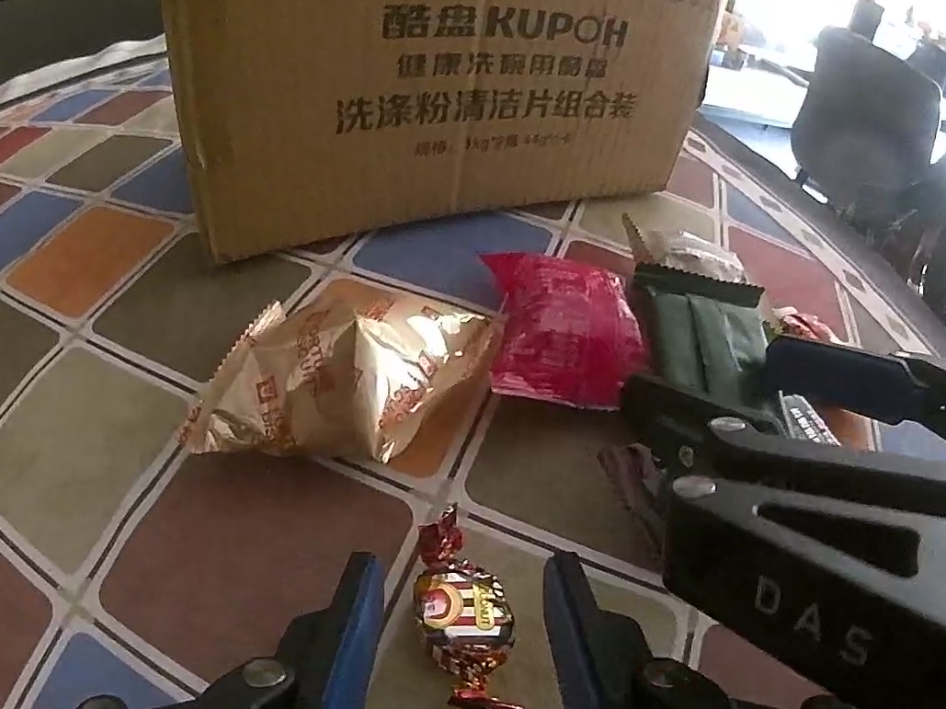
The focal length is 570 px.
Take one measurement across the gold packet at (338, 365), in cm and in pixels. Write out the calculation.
True span ≈ 3.9 cm
Edges: (334, 455), (342, 302)
Apparent span = √((342 − 334)² + (455 − 302)²) = 153 px
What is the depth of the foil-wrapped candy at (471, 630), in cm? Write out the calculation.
True span ≈ 2.0 cm
Edges: (426, 647), (513, 616)
Apparent span = √((513 − 426)² + (647 − 616)²) = 92 px
Depth = focal length × true span / apparent span = 570 × 2.0 / 92 = 12.4 cm
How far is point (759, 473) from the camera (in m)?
0.090
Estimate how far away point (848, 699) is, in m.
0.055
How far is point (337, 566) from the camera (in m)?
0.137
